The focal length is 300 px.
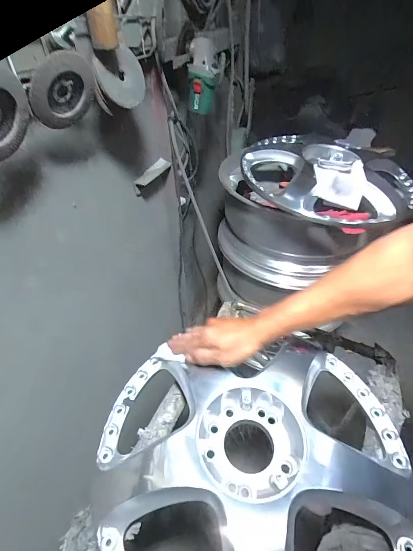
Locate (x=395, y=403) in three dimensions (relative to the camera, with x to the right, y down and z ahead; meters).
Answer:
(0.309, 0.209, 0.483)

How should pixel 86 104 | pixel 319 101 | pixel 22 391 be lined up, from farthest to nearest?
pixel 319 101 → pixel 22 391 → pixel 86 104

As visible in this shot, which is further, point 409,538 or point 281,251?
point 281,251

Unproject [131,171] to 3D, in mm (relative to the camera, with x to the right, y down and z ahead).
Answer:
(-159, -221, 627)

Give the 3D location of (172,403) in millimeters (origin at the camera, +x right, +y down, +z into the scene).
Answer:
(-57, 217, 501)

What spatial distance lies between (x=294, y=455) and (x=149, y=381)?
0.832ft

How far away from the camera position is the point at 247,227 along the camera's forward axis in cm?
79.9

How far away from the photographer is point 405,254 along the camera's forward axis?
367mm

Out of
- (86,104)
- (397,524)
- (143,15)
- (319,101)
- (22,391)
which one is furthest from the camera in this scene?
(319,101)

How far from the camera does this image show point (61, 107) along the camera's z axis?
0.397 metres

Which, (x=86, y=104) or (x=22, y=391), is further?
(x=22, y=391)

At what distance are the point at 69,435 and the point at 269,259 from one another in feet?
2.275

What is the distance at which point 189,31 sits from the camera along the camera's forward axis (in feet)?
2.160

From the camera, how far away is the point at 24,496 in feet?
2.163

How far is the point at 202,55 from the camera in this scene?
0.673m

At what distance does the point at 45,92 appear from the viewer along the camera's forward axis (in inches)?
14.22

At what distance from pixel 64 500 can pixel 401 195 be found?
1077mm

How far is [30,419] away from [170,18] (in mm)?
1046

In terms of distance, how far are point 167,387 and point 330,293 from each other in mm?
317

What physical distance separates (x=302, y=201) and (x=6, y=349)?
30.02 inches

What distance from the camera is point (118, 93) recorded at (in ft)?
1.428

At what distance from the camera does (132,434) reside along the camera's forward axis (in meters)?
0.473

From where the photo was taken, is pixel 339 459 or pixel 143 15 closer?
pixel 339 459
